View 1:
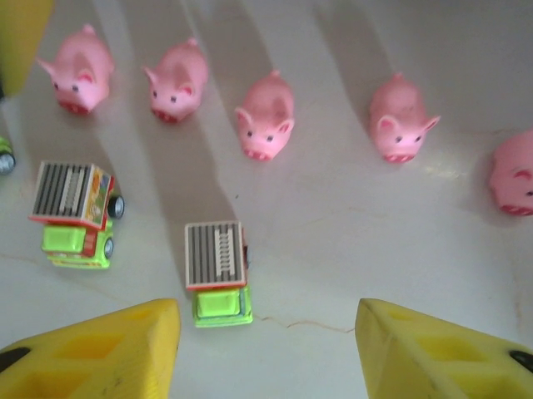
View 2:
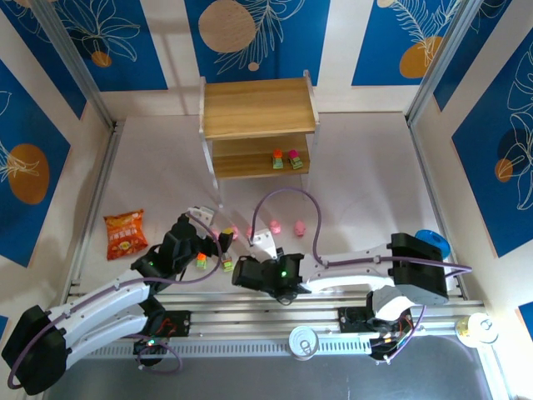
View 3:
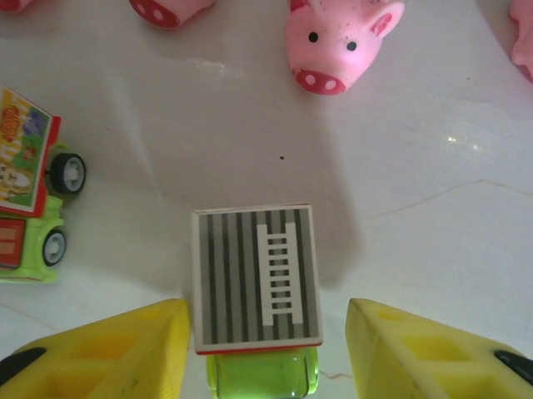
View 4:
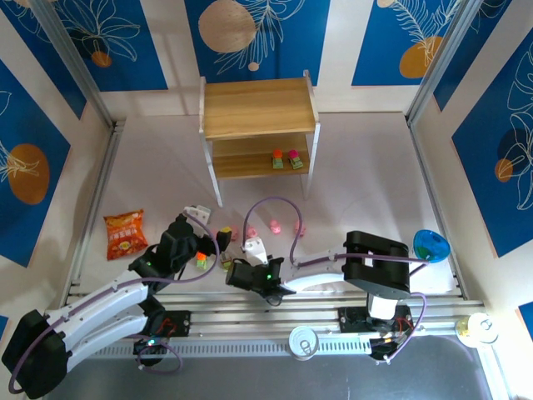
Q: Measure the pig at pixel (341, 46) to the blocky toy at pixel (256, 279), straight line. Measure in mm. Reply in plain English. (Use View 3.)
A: The blocky toy at pixel (256, 279) lies at a distance from the pig at pixel (341, 46) of about 70 mm.
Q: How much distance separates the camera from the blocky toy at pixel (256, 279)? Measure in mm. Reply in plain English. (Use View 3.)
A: The camera is separated from the blocky toy at pixel (256, 279) by 66 mm.
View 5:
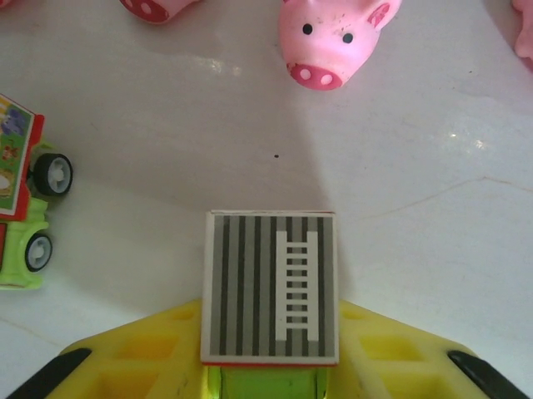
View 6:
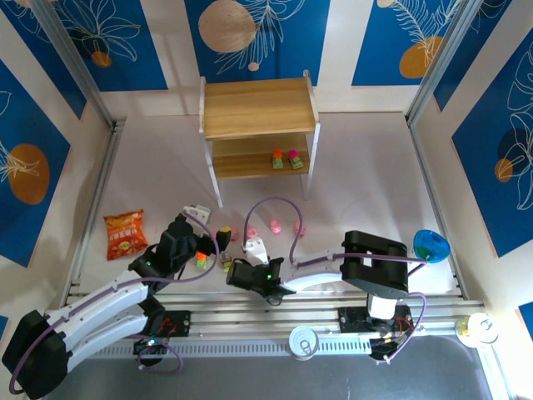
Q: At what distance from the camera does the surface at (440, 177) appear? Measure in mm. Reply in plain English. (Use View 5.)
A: The camera sees the surface at (440, 177) at a depth of 103 mm.
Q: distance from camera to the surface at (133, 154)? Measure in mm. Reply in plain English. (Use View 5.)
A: The surface at (133, 154) sits 105 mm from the camera.
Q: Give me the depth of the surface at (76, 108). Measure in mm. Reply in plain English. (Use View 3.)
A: In camera coordinates, the surface at (76, 108) has a depth of 113 mm.
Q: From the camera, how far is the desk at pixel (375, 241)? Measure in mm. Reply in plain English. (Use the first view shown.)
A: The distance from the camera to the desk at pixel (375, 241) is 185 mm.
